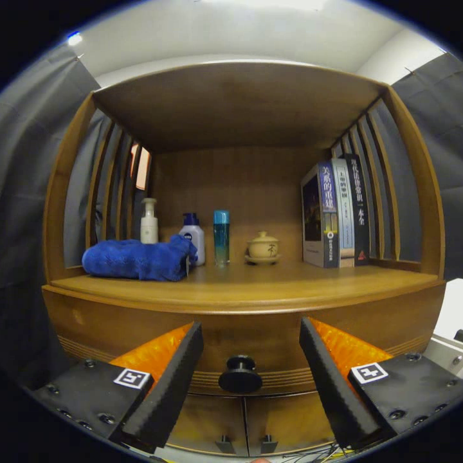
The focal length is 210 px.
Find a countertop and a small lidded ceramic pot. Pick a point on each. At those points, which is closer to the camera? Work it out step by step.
Countertop: at (244, 286), depth ≈ 28.0 cm
Small lidded ceramic pot: at (263, 247), depth ≈ 48.9 cm
Depths: 28.0 < 48.9
Closer to the camera: countertop
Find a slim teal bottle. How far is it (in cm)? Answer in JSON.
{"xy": [221, 238], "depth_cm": 50.1}
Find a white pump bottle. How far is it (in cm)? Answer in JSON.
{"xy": [148, 222], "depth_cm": 48.3}
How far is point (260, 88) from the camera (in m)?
0.29
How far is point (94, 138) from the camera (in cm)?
90.1
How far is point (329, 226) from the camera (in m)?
0.40
